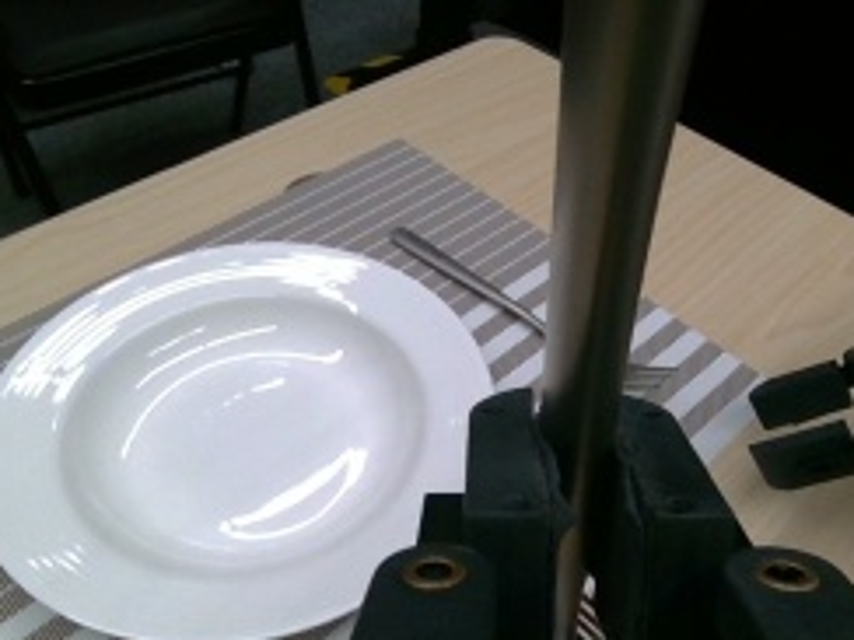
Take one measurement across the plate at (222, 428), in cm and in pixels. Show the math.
Actual span ≈ 20.6 cm
Edges: (68, 613), (376, 264)
Apparent span = √((376 - 68)² + (613 - 264)²) = 465 px
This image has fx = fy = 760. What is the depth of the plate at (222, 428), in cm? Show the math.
Distance = focal length · actual span / apparent span = 760 · 20.6 / 465 = 33.7 cm
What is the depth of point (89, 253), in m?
0.42
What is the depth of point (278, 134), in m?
0.51
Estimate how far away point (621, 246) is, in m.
0.07
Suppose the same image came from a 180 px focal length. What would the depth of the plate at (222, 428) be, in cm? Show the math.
Distance = focal length · actual span / apparent span = 180 · 20.6 / 465 = 8.0 cm
